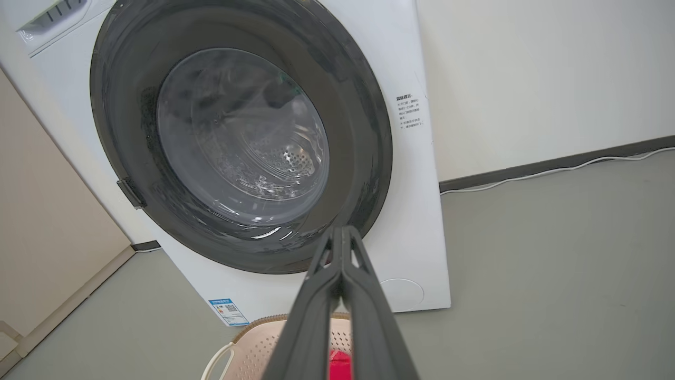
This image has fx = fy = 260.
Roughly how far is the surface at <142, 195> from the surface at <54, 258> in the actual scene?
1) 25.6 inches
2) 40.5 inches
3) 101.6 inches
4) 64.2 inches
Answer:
1) 25.6 inches
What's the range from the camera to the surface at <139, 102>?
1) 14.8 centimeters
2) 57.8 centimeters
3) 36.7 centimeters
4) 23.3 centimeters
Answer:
3) 36.7 centimeters
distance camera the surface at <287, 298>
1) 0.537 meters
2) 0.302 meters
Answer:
1) 0.537 meters
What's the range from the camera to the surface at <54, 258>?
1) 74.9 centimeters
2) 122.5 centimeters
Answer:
1) 74.9 centimeters
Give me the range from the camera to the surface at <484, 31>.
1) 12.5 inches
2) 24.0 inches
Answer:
2) 24.0 inches
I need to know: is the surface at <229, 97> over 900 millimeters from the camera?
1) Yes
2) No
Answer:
2) No
